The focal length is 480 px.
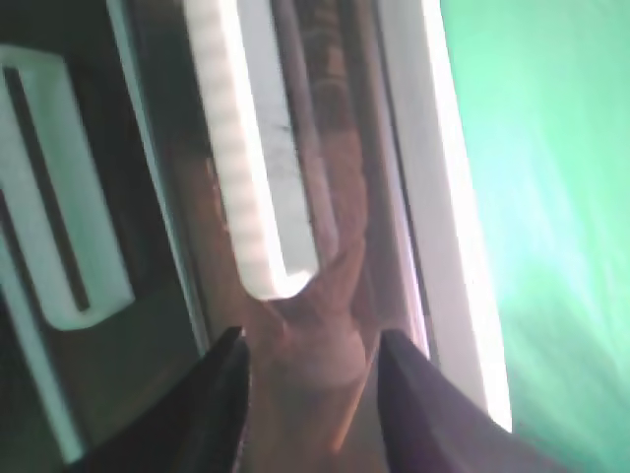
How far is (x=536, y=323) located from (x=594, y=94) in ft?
0.58

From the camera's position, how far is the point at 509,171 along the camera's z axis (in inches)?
14.58

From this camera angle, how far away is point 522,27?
35.5 centimetres

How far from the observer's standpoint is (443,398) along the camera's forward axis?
8.5 cm

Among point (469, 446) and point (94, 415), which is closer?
point (469, 446)

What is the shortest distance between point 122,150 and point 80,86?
2.7 centimetres

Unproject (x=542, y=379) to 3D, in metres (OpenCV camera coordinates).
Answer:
(0.179, 0.128, 0.388)

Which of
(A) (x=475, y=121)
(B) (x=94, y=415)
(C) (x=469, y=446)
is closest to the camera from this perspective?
(C) (x=469, y=446)

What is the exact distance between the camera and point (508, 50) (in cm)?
35.8

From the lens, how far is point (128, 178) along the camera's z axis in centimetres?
18.8

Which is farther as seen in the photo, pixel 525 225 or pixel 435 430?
pixel 525 225

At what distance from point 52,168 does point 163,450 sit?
0.15 m

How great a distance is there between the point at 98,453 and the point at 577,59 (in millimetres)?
392

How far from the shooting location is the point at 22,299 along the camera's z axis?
21.0 cm

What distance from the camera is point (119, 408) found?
21.6 cm

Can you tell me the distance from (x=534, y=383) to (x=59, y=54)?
39.1cm

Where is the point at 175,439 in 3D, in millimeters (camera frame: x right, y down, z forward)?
(-20, 32, 70)

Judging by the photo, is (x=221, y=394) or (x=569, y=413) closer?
(x=221, y=394)

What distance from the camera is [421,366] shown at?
0.10 metres

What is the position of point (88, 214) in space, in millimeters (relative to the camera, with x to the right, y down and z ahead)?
(-89, -2, 189)

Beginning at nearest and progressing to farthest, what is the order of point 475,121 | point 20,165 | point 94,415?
point 20,165 < point 94,415 < point 475,121

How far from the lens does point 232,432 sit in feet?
0.32

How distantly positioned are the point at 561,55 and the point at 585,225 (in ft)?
0.42
